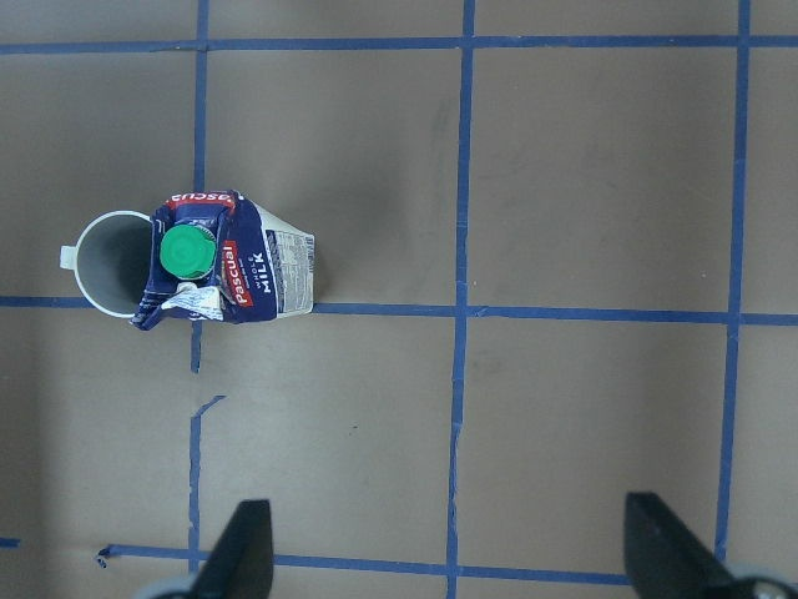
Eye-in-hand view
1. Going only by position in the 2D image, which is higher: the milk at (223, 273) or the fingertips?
The milk at (223, 273).
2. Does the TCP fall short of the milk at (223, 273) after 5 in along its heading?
Yep.
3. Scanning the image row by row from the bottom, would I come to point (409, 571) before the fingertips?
Yep.
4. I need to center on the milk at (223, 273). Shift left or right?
Left.
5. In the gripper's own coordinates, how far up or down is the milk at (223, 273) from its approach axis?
Up by 2.0 in.
